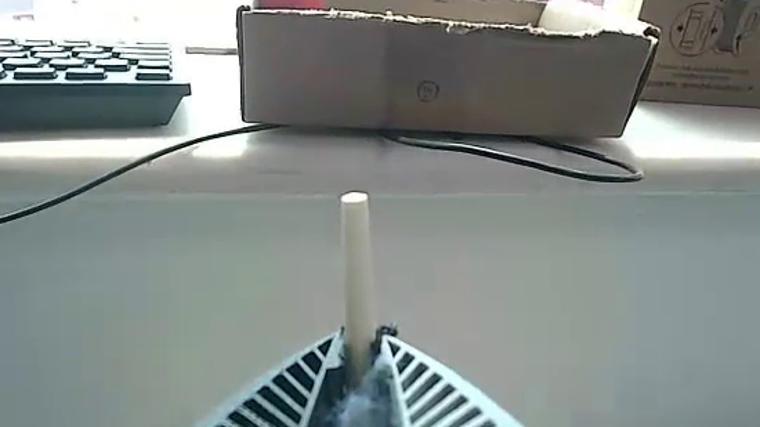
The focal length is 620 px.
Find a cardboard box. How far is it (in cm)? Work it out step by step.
Location: (441, 68)
Opposite edges: (239, 51), (647, 69)
Size in pixels = sqrt((647 - 239)^2 + (69 - 51)^2) = 408 px
Real size: about 17.9 cm
Distance from the camera = focal length * real size / size in pixels = 620 * 17.9 / 408 = 27.2 cm
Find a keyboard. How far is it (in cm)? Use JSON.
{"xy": [53, 60], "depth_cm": 28.3}
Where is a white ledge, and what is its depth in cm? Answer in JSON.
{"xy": [372, 173], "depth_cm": 28.8}
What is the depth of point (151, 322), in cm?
33.6
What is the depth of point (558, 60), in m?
0.27
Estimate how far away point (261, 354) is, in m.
0.36
